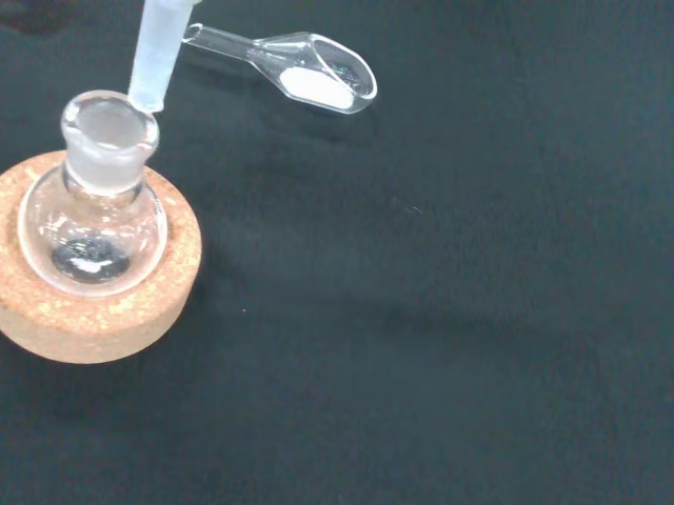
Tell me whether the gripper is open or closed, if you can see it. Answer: The gripper's state can't be made out clearly in this photo.
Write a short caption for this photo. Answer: Glass flask on a cork ring
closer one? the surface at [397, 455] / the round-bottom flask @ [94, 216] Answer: round-bottom flask @ [94, 216]
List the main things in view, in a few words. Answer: Glass flask, cork ring, glass scoop with white powder, translucent tip, dark surface
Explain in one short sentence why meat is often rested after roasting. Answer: Resting lets the juices settle so that less is lost when the meat is cut.
